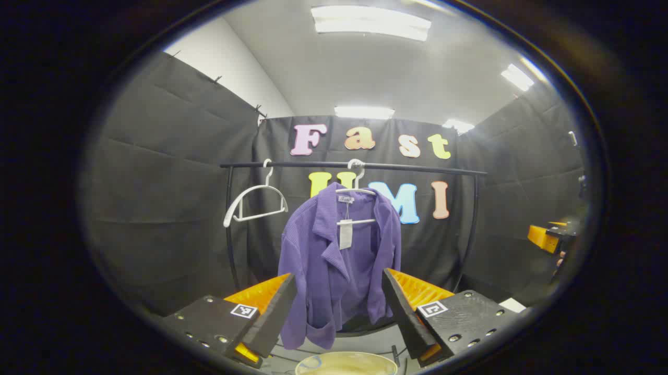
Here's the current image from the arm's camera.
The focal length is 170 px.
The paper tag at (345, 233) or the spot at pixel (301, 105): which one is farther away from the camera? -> spot at pixel (301, 105)
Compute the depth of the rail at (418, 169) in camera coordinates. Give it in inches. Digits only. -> 17.2
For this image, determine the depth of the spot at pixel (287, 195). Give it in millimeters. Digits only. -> 1124
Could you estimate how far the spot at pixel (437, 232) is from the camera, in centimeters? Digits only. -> 98.7
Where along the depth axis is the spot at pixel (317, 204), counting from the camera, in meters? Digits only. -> 0.375
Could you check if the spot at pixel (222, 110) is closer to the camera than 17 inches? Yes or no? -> No.
